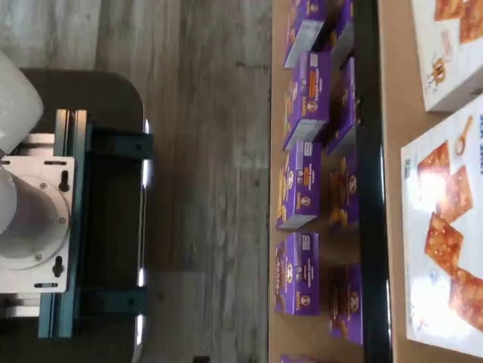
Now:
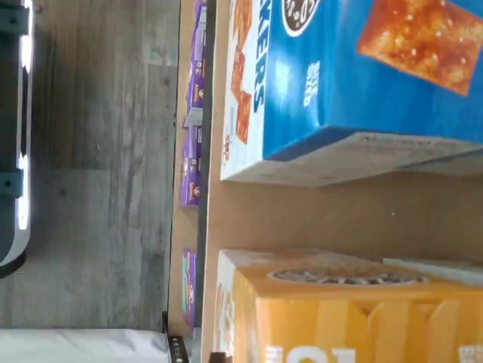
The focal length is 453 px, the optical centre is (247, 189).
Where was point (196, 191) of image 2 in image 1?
[304, 300]
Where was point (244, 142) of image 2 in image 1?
[479, 329]
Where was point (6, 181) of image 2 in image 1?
[129, 299]
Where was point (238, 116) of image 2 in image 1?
[453, 291]
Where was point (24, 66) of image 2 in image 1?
[143, 185]
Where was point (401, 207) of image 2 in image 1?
out of view
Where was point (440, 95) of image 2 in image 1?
out of view
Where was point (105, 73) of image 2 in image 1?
[200, 178]
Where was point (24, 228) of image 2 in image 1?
[139, 342]
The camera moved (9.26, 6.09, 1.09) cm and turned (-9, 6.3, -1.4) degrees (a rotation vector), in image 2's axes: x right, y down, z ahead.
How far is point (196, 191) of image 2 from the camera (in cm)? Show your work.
Same point in image 1: (304, 300)
Lens distortion: small
Corrected for the turn = (304, 300) rotated by (9, -6.3, 1.4) degrees = (251, 227)
Parallax in x = 251 - 196 = 55 px
Pixels from centre = 251 - 247 = 4 px
Depth = (focal length * move right - pixels from centre * move ahead) / parallax = (453 * 9.26 - 4 * 1.09) / 55 = (4194.78 - 4.36) / 55 = 4190.42 / 55 = 76.2 cm
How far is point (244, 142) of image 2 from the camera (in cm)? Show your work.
Same point in image 1: (479, 329)
Lens distortion: small
Corrected for the turn = (479, 329) rotated by (9, -6.3, 1.4) degrees = (410, 254)
Parallax in x = 410 - 244 = 166 px
Pixels from centre = 410 - 247 = 163 px
Depth = (focal length * move right - pixels from centre * move ahead) / parallax = (453 * 9.26 - 163 * 1.09) / 166 = (4194.78 - 177.67) / 166 = 4017.11 / 166 = 24.2 cm
